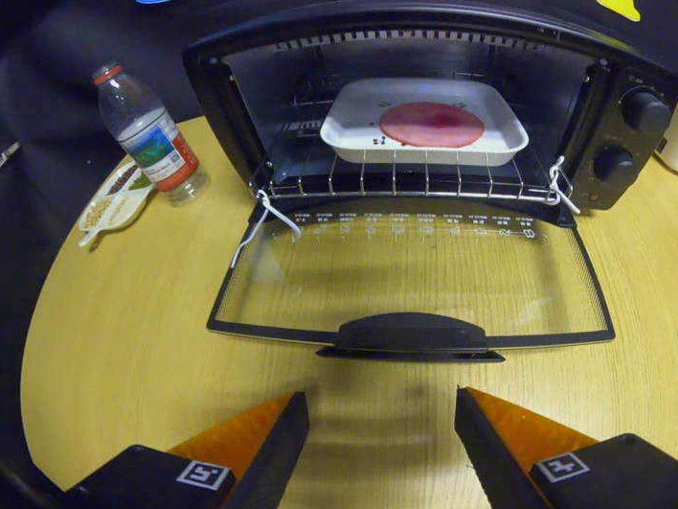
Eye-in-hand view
From the camera, how far is the black toaster oven @ [626, 140]? In cm, please. Reply in plain English. Maybe 13.5 cm.
Work out how far the dark handle @ [411, 336] is from the camera's viewpoint. In cm, please. Reply in plain English. Estimated at 19.3 cm.
Compute the depth of pixel [422, 258] in camera coordinates. In cm, please. Reply in plain English. It's roughly 24.2 cm from the lens.
Checking: how far is pixel [549, 389] from my camera right now? In cm, please. Reply in plain English. Roughly 15.1 cm from the viewpoint.
Estimate the camera's range to pixel [237, 267]. In cm, please. Reply in plain English. Depth: 27.5 cm.
